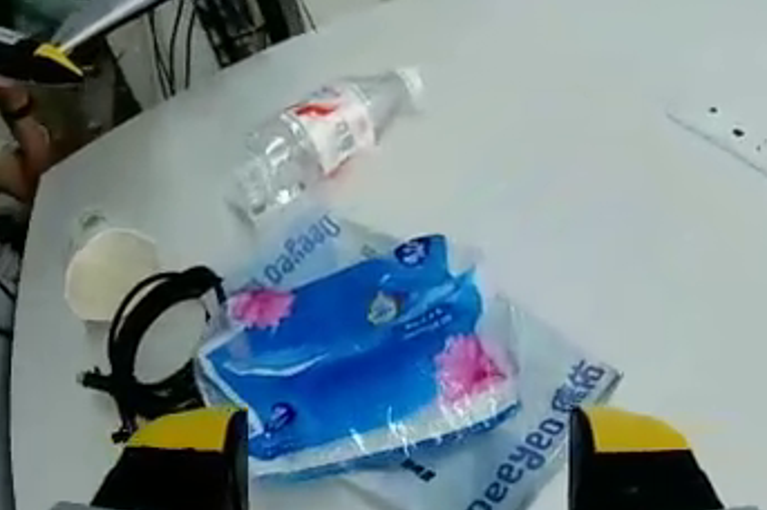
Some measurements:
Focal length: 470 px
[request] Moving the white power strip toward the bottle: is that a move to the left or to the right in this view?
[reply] left
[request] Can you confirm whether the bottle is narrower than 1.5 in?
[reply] no
